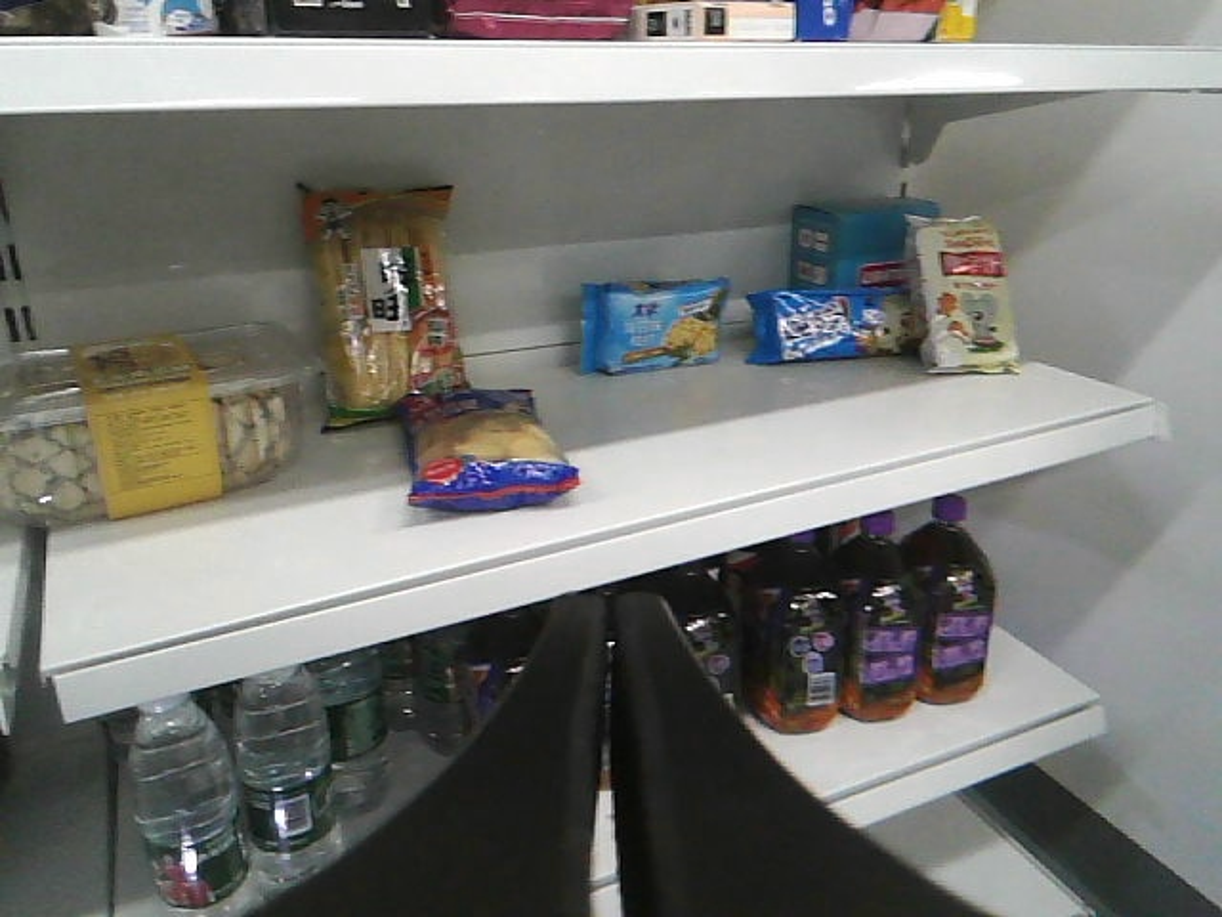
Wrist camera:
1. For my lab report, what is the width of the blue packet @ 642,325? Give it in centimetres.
8.6 cm.
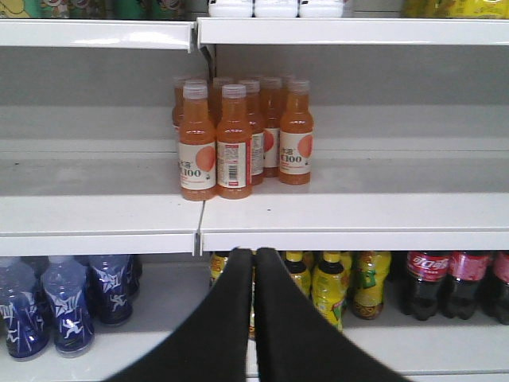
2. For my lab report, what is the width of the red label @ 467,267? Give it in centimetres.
6.9 cm.
